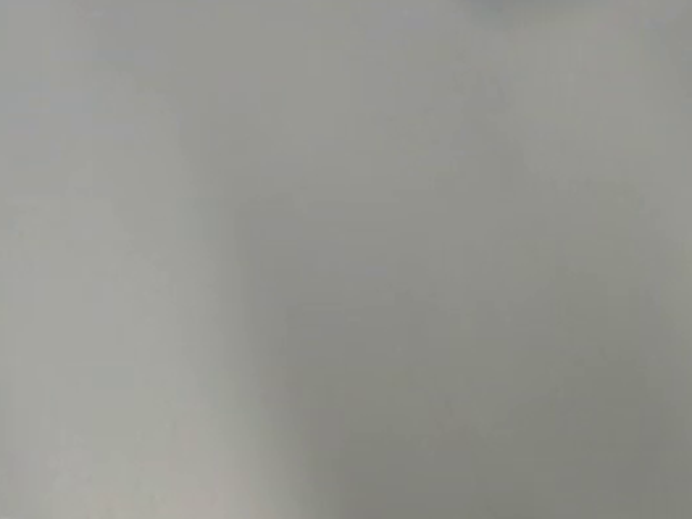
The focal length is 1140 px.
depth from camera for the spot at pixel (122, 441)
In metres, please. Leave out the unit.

0.428

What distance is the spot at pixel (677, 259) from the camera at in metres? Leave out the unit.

0.350

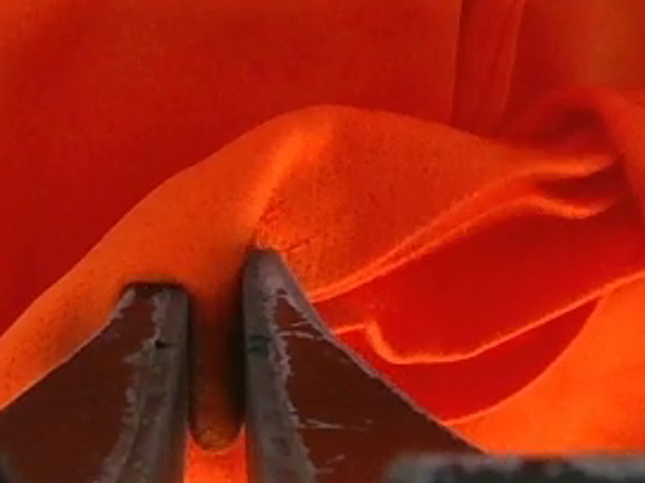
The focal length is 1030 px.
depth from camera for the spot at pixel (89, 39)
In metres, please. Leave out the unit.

0.172

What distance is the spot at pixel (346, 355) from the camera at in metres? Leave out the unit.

0.103

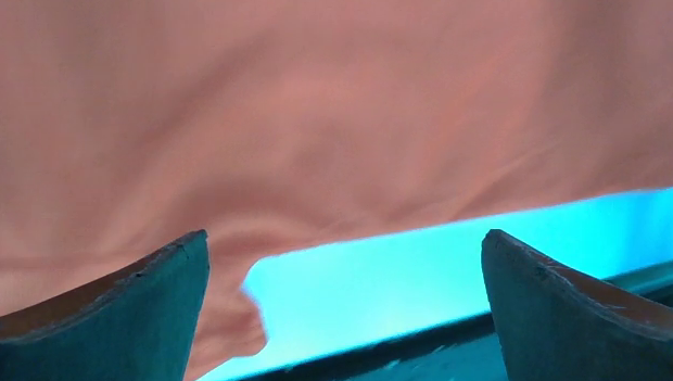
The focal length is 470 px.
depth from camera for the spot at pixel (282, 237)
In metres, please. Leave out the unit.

0.239

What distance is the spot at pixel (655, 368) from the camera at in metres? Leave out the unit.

0.065

